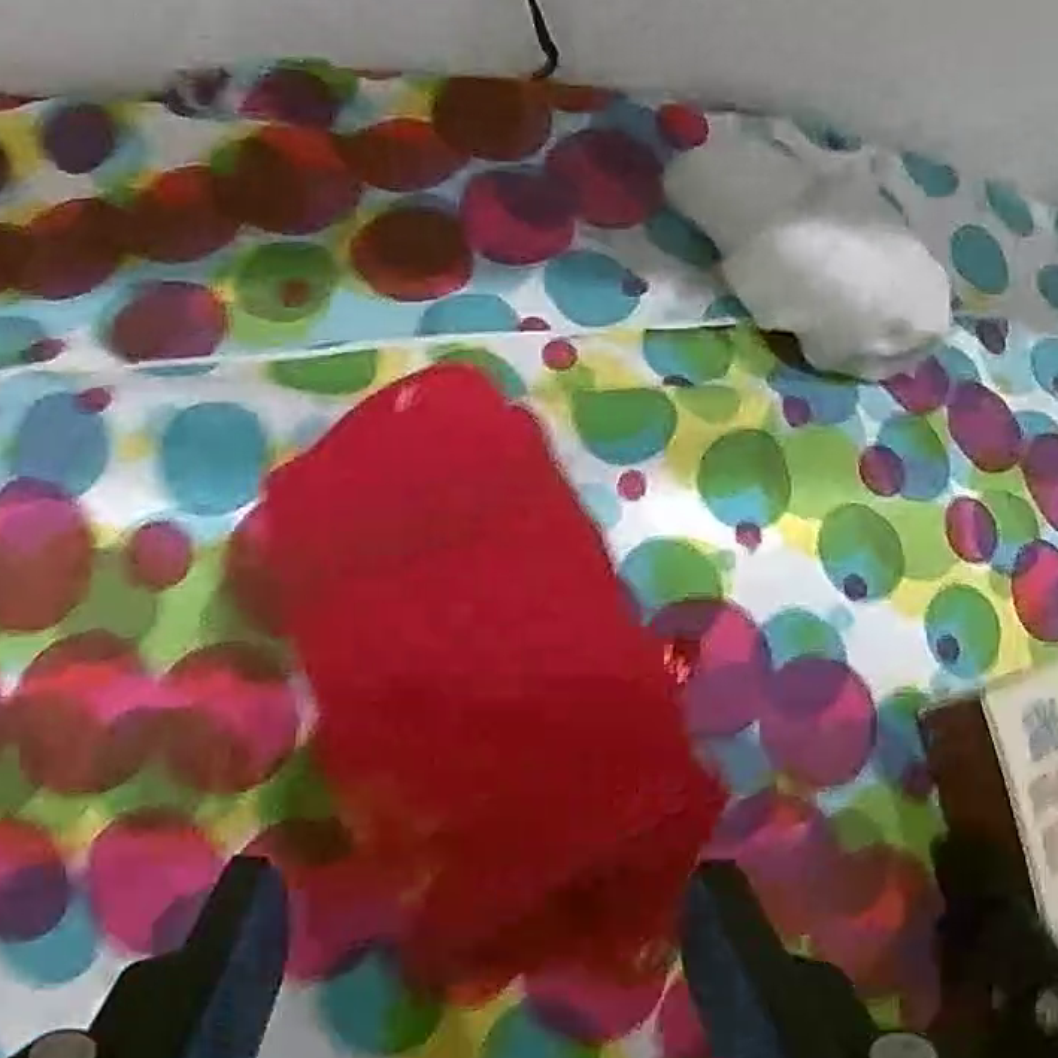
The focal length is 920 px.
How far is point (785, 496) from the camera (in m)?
0.208
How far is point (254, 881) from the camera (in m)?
0.108
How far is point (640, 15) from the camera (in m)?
0.200
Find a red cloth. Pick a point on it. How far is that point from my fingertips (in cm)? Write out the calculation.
Where the fingertips would meet: pixel (478, 867), depth ≈ 13.1 cm
Red cloth: pixel (500, 742), depth ≈ 13.4 cm
Forward = object depth − fingertip depth = 13.4 − 13.1 = 0.3 cm
Right of the fingertips ≈ 0.3 cm
Down from the fingertips ≈ -1.8 cm
Total distance = √(forward² + right² + down²) = √(0.3² + 0.3² + (-1.8)²) = 1.8 cm
